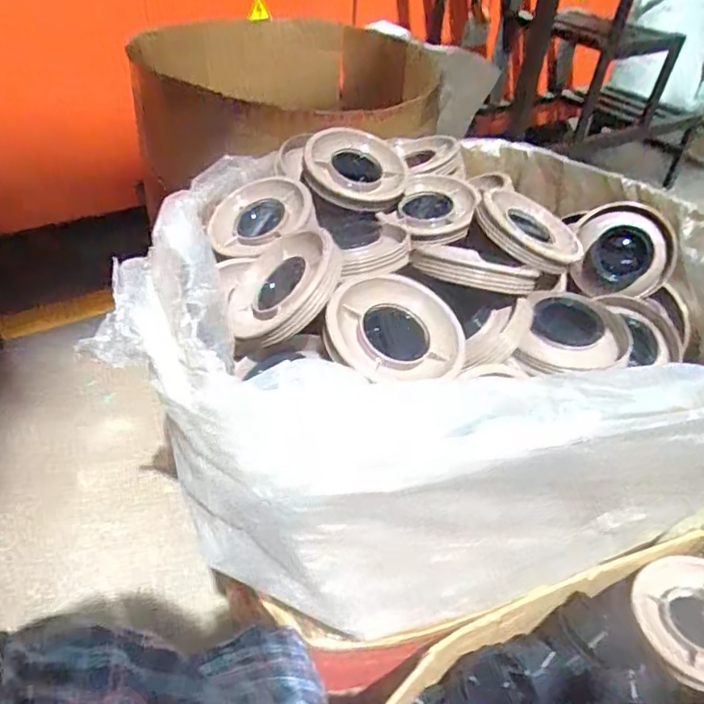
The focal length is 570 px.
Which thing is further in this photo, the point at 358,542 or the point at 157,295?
the point at 157,295

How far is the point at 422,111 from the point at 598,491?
2.849 feet

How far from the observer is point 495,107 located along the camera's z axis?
189.2 centimetres

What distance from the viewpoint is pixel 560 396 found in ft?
1.31

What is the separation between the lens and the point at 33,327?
130.5 cm

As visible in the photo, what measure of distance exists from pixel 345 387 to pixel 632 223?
519mm

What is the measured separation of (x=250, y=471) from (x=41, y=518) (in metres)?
0.81

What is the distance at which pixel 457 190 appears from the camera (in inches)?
28.50

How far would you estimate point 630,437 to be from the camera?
39.1cm

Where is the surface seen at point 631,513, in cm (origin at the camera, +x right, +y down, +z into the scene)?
(22.9, 13.3, 46.7)

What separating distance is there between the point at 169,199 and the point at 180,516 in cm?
60.6

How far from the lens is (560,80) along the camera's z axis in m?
2.04

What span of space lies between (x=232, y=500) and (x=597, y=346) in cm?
36.8

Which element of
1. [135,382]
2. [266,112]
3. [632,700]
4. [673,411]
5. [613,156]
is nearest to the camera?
[673,411]

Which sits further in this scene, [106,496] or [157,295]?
[106,496]

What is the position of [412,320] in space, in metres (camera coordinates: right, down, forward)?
(0.055, -0.029, 0.516)

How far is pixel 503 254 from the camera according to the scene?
25.72 inches

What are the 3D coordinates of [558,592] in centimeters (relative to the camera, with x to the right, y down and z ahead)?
(20.0, 23.3, 55.3)

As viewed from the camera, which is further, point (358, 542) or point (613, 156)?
point (613, 156)

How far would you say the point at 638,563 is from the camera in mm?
584

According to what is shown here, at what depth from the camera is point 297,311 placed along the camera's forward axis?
50.1cm

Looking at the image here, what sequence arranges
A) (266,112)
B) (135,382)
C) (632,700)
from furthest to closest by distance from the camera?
1. (135,382)
2. (266,112)
3. (632,700)

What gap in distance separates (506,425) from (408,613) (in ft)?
0.56
